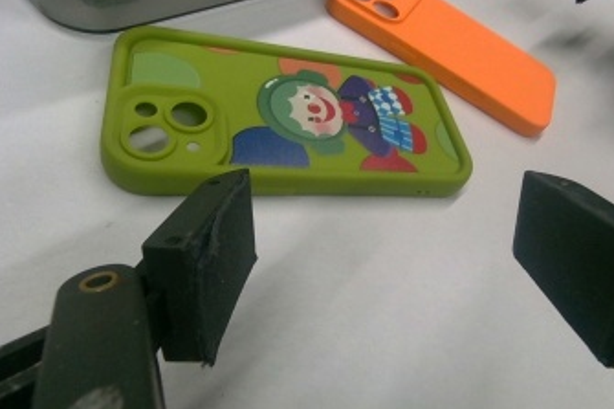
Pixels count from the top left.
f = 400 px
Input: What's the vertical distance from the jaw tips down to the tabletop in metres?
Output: I'd estimate 0.046 m.
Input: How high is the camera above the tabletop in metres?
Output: The camera is at 0.131 m.
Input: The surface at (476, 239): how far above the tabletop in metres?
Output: It's 0.000 m up.
